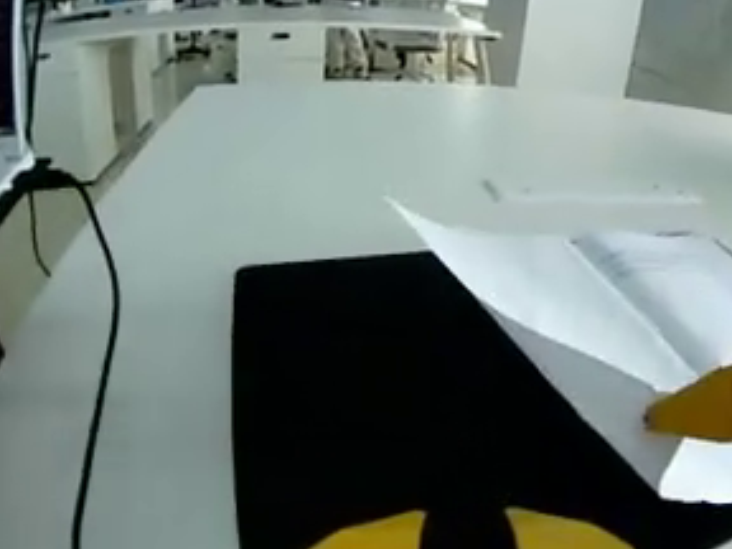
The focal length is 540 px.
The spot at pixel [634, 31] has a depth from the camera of 2.69 metres.
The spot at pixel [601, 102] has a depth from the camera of 1.05 metres.
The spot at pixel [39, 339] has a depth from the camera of 0.36 metres.
